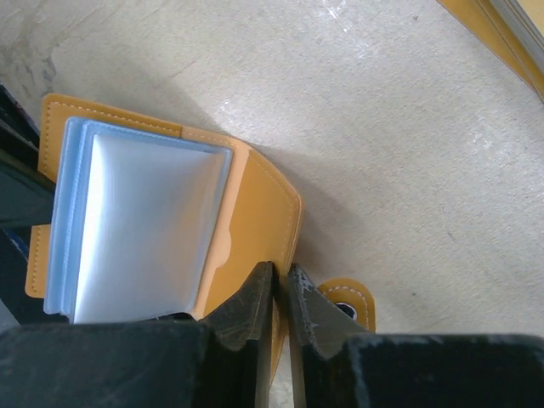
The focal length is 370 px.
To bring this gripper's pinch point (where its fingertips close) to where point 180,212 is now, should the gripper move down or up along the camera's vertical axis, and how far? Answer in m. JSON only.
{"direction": "up", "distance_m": 0.024}

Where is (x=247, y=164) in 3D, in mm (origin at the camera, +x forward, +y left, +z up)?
(174, 11, 18)

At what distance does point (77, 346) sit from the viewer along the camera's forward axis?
0.033 meters

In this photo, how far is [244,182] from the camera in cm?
17.3

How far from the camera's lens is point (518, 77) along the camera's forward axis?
134 mm

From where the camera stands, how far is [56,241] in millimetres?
156

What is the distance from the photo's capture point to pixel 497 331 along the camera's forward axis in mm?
153

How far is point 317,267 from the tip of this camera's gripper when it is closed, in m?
0.036

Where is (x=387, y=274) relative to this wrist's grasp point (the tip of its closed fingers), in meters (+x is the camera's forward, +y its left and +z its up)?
(0.019, -0.049, -0.004)

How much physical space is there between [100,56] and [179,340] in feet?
0.699

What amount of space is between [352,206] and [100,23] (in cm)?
16.5

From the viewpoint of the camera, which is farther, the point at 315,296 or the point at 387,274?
the point at 387,274

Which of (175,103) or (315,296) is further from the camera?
(175,103)

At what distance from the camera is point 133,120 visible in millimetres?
170

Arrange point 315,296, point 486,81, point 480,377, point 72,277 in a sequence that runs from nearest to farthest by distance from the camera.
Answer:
point 480,377
point 315,296
point 486,81
point 72,277

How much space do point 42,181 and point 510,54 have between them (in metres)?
0.196

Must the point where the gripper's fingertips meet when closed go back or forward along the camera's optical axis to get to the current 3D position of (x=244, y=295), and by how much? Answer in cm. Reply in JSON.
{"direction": "back", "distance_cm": 4.5}

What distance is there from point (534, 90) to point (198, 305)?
0.174 meters

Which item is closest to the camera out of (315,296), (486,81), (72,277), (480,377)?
(480,377)

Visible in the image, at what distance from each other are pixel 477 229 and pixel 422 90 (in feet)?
0.202

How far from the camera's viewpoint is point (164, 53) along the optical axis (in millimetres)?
189

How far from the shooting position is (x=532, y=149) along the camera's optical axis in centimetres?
13.7

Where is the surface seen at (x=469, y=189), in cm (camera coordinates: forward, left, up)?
(14.7, -8.1, 0.6)

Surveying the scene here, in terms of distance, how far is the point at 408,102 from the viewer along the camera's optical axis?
0.150 metres

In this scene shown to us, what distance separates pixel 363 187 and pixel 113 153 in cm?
10.5

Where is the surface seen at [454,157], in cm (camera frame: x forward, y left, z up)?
(14.7, -7.4, 1.9)

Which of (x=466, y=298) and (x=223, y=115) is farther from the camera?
(x=223, y=115)
